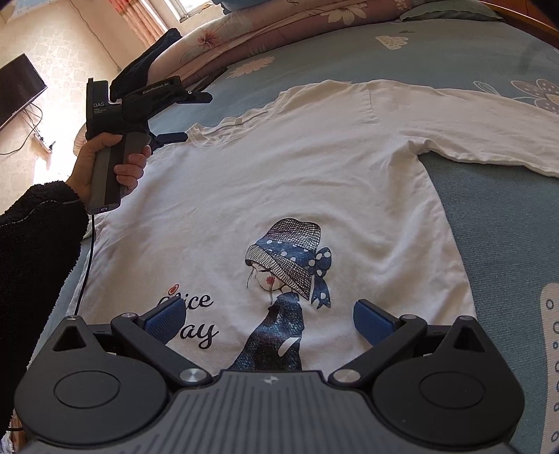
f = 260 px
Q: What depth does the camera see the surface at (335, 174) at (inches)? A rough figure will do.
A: About 9 inches
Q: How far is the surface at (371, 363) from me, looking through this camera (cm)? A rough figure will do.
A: About 6 centimeters
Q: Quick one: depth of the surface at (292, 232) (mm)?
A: About 208 millimeters
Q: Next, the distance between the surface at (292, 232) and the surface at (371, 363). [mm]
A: About 151 millimeters
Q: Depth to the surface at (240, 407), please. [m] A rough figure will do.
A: About 0.05 meters
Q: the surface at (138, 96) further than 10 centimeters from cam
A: Yes
